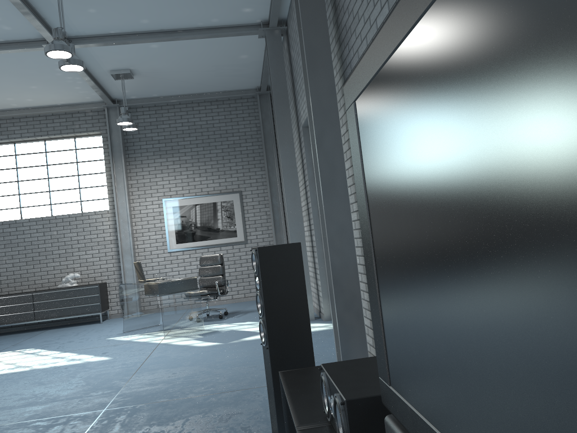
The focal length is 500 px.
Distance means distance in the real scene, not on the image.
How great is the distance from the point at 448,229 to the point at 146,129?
9.43 metres

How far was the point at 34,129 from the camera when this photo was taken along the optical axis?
930 centimetres

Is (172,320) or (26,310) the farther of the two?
(26,310)

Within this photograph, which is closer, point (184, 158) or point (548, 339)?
point (548, 339)

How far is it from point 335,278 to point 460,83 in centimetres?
317

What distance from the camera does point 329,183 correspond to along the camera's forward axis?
3.75m

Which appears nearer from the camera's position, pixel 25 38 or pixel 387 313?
pixel 387 313

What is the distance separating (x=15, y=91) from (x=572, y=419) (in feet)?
30.6

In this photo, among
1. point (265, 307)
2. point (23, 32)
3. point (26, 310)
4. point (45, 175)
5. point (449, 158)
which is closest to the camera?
point (449, 158)

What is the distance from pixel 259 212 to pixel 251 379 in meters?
5.80

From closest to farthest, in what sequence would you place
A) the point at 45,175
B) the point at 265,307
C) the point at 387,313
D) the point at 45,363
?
the point at 387,313 → the point at 265,307 → the point at 45,363 → the point at 45,175

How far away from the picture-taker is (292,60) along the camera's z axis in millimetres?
6553

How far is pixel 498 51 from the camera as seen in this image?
1.67 feet

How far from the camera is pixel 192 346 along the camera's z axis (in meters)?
5.63

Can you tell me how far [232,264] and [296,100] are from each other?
3.97 m

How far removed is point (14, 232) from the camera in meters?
9.16

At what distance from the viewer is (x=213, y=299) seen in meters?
7.69

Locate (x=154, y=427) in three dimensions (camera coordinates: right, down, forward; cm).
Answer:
(-84, 132, 312)

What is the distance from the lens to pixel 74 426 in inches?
131

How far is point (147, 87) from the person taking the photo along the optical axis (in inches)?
345

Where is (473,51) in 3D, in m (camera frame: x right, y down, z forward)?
(0.21, -0.18, 0.56)

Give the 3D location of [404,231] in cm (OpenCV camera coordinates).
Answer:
(20, 3, 86)

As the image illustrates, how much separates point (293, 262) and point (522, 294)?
7.10 ft
